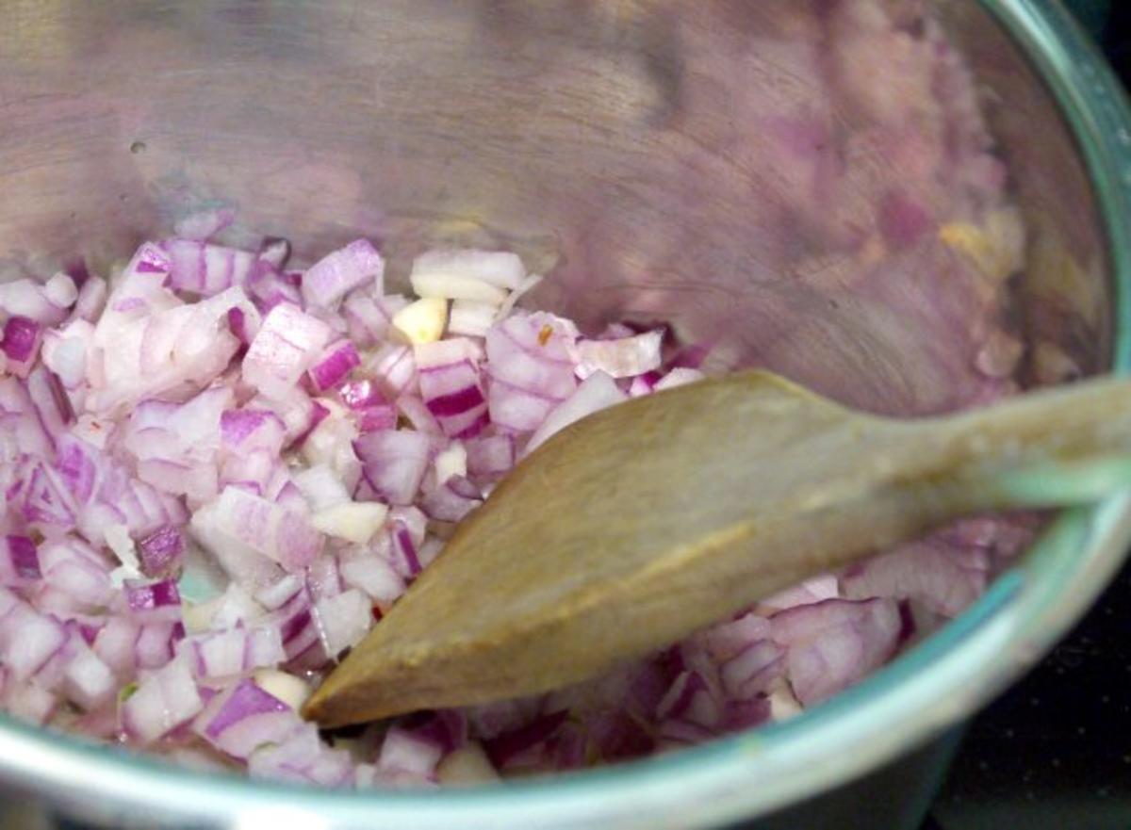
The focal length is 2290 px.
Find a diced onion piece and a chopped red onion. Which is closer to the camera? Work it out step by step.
Diced onion piece: at (471, 266), depth ≈ 33.3 cm
Chopped red onion: at (835, 643), depth ≈ 29.4 cm
Comparison: 29.4 < 33.3
Closer to the camera: chopped red onion
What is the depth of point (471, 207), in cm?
33.0
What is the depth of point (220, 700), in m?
0.285
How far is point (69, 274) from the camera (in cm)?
33.1
